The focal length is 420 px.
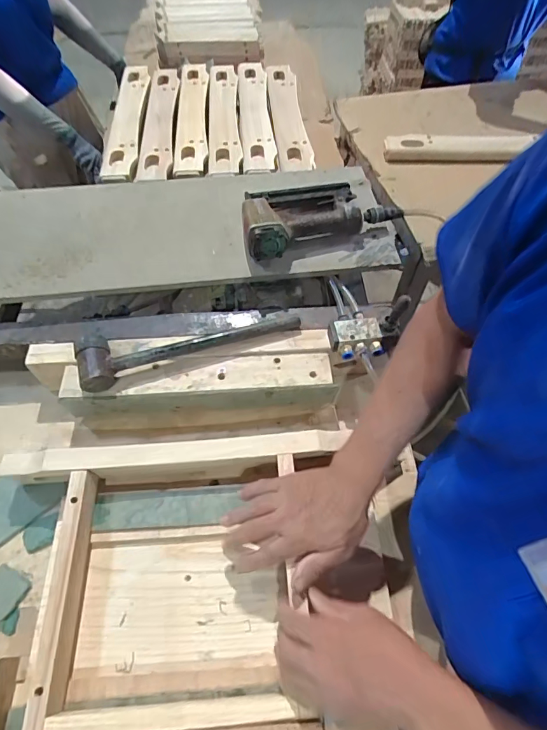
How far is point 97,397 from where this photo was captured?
60.6 centimetres

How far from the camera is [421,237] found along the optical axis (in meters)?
0.898

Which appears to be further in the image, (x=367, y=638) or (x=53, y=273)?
(x=53, y=273)

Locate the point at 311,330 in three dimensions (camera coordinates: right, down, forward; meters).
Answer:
(0.061, -0.055, 0.670)

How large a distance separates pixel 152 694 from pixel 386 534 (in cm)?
33.5

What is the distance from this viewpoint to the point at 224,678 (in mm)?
475

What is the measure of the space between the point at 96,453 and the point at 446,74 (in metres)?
1.537

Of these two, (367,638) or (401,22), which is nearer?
(367,638)

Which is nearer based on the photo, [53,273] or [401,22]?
[53,273]

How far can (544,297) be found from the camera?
24.6 centimetres

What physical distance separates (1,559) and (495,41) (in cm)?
172.2

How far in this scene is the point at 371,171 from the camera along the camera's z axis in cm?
106.0

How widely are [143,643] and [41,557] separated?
18.3 centimetres

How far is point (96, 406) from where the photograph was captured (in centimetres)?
62.4

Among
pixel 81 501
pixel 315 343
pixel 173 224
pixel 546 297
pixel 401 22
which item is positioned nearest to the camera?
pixel 546 297

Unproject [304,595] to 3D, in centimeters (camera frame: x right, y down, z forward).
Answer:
(3.5, 25.5, 46.8)

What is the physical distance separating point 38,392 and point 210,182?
1.587 ft

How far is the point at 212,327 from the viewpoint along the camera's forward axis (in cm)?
66.9

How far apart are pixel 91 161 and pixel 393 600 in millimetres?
1176

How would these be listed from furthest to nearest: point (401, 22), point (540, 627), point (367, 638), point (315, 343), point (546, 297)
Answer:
point (401, 22)
point (315, 343)
point (367, 638)
point (540, 627)
point (546, 297)

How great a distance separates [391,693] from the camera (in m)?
0.367

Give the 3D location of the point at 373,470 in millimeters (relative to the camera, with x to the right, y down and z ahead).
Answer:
(113, 119, 478)

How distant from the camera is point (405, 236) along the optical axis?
3.287 ft
